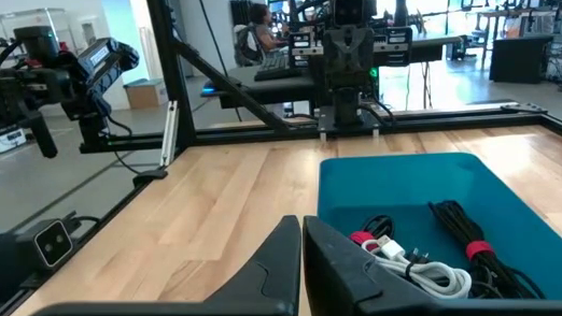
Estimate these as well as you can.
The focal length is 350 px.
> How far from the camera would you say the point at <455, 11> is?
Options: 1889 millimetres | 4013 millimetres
4013 millimetres
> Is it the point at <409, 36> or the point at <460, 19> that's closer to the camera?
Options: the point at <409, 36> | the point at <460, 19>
the point at <409, 36>
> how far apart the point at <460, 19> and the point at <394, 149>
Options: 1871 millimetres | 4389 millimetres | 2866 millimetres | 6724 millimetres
4389 millimetres
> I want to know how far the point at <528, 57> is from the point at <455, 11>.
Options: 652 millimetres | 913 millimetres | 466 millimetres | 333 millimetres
913 millimetres
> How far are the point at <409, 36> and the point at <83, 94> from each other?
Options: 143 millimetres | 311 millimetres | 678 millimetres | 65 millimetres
678 millimetres
